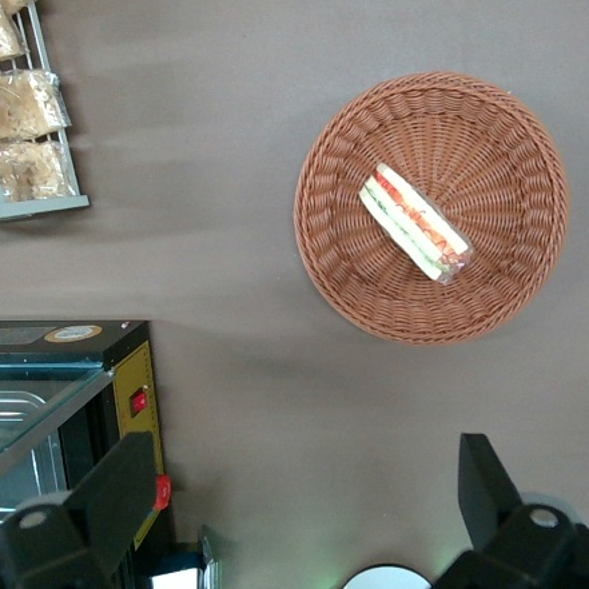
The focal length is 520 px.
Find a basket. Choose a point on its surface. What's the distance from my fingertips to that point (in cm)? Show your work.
Where the fingertips would meet: pixel (311, 441), depth: about 16.3 cm
Basket: pixel (506, 150), depth: about 57.4 cm
Ahead = object depth - fingertip depth = 57.4 - 16.3 = 41.1 cm
Right of the fingertips: about 18.7 cm
Down from the fingertips: about -19.1 cm
Total distance = sqrt(ahead^2 + right^2 + down^2) = sqrt(41.1^2 + 18.7^2 + (-19.1)^2) = 49.0 cm
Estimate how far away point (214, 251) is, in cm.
63.8
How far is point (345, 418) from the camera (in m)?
0.68
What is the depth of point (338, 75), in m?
0.59
